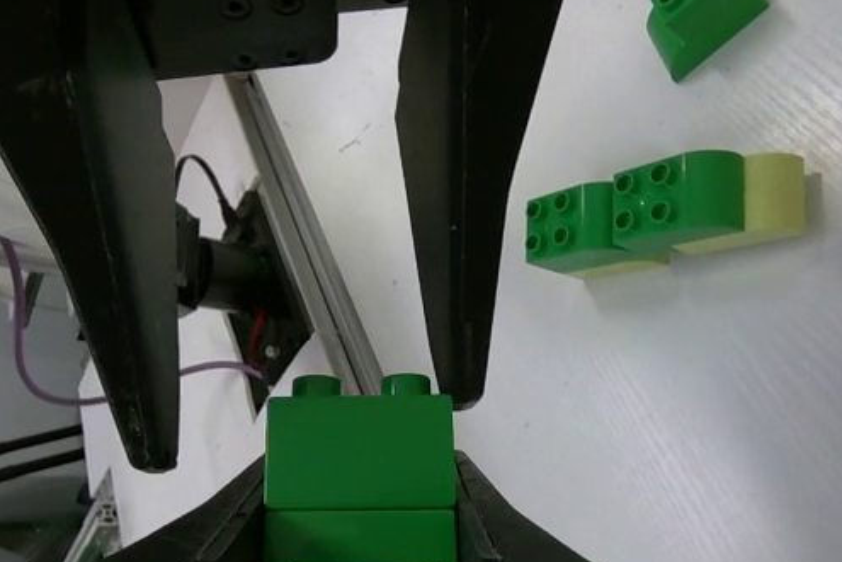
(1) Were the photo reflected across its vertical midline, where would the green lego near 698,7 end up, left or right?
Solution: left
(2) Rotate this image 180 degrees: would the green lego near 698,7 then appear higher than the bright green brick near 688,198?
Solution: no
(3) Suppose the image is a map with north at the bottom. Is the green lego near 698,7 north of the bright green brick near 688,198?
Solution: no
